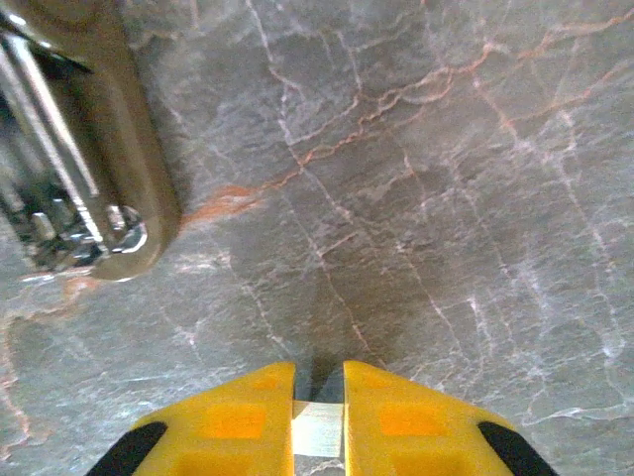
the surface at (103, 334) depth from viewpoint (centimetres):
9.6
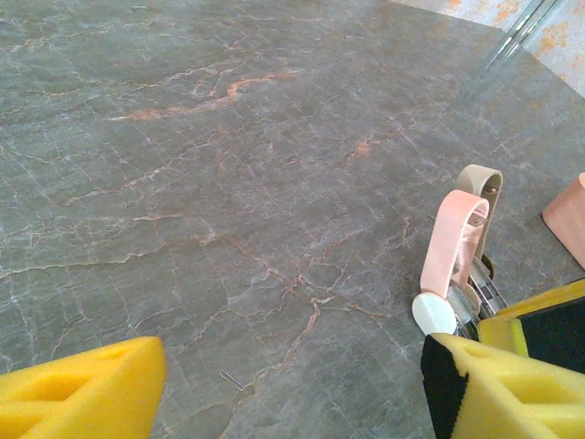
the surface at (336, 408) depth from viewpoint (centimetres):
16.2
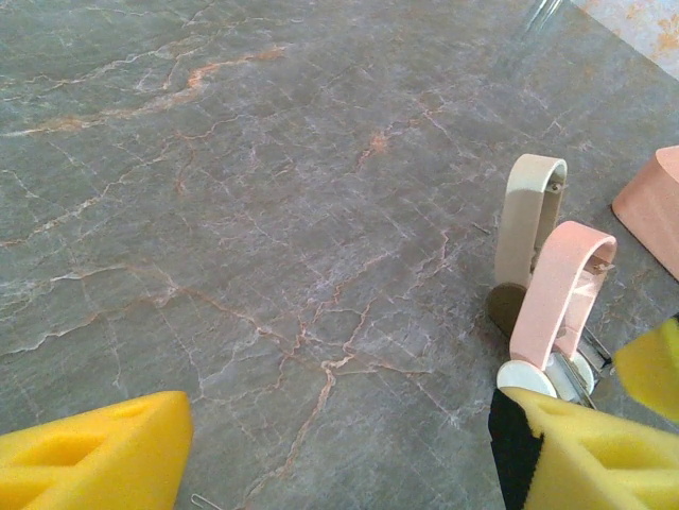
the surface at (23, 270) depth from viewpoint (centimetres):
14.6
